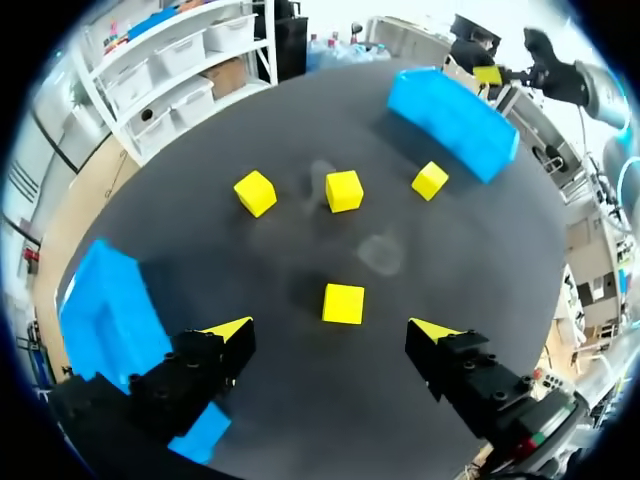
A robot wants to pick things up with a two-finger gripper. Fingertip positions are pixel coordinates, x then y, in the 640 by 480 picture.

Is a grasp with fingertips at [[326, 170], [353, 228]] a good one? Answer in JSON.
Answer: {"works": true}

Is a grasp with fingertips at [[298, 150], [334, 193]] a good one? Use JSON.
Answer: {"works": false, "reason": "finger_hits_object"}

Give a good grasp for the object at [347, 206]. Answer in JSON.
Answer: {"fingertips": [[317, 200], [364, 193]]}

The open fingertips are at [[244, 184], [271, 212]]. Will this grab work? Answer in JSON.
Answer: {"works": true}

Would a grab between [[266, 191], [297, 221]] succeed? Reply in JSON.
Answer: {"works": false, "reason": "finger_hits_object"}

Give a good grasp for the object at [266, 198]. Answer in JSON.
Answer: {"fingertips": [[249, 232], [266, 169]]}

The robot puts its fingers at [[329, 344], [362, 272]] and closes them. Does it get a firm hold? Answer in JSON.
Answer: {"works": true}

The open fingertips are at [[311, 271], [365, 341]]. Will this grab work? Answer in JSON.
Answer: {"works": true}

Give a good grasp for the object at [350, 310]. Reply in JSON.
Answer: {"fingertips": [[311, 300], [367, 309]]}

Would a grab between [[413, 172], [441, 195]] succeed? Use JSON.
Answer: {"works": true}

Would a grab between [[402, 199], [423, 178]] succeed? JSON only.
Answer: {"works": false, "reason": "finger_hits_object"}

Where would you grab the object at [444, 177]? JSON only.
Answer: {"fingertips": [[411, 170], [442, 200]]}

